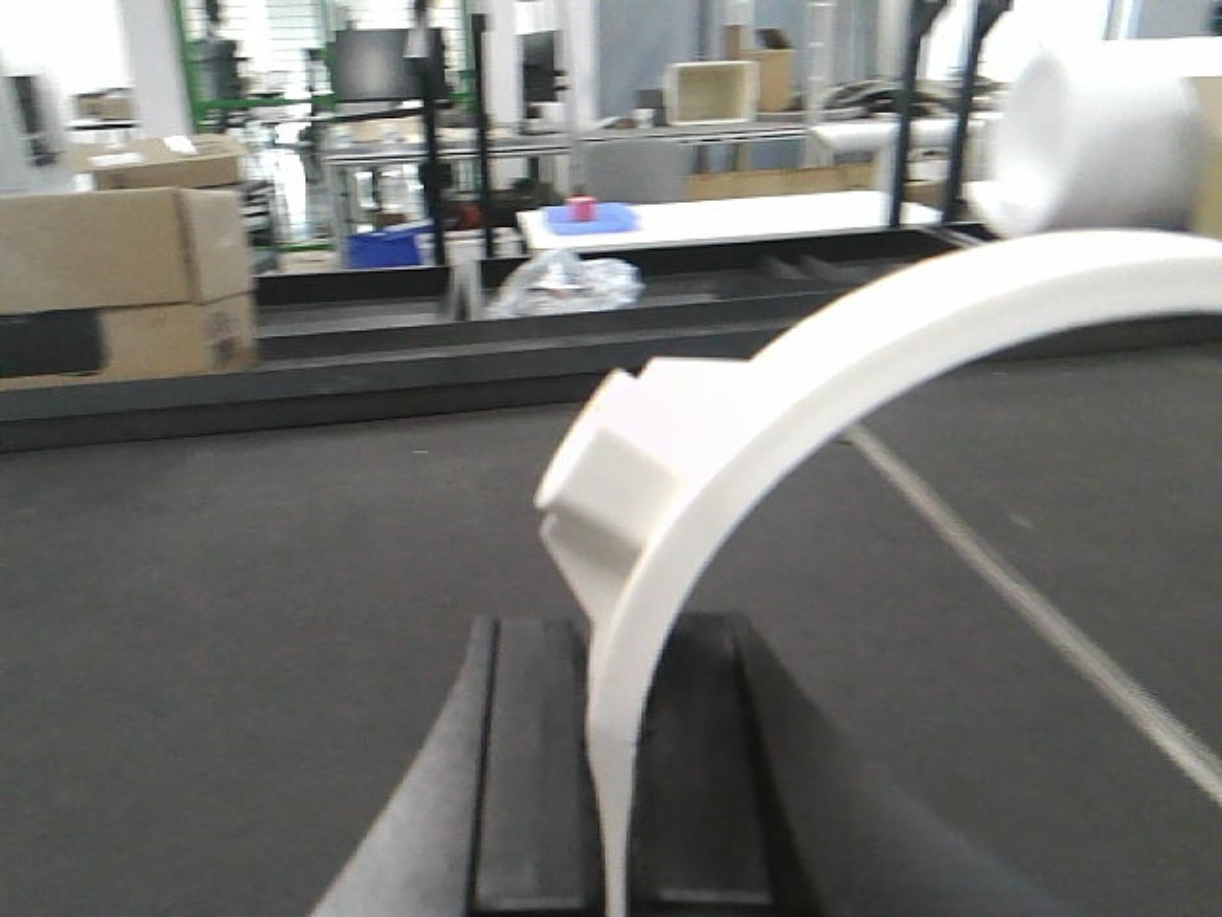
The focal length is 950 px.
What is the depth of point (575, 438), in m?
0.109
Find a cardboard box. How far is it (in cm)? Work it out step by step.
Location: (125, 285)
Edge pixels: (119, 191), (129, 380)
Size in pixels = √((129 - 119)² + (380 - 191)²) = 189 px
True size ≈ 22.2 cm
Depth = focal length · true size / size in pixels = 950 · 22.2 / 189 = 111.6 cm
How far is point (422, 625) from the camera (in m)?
0.775
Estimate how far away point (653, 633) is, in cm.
9.7
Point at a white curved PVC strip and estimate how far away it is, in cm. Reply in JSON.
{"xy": [673, 449], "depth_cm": 10.1}
